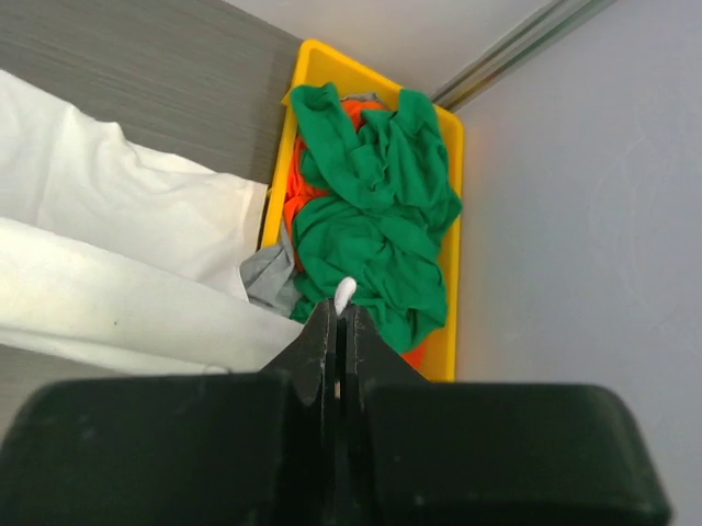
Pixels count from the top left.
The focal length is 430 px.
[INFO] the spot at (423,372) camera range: 51.1 cm
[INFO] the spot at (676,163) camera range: 35.4 cm
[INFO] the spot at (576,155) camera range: 43.8 cm
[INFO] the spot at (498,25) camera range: 51.4 cm
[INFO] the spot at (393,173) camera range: 43.4 cm
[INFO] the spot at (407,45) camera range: 55.7 cm
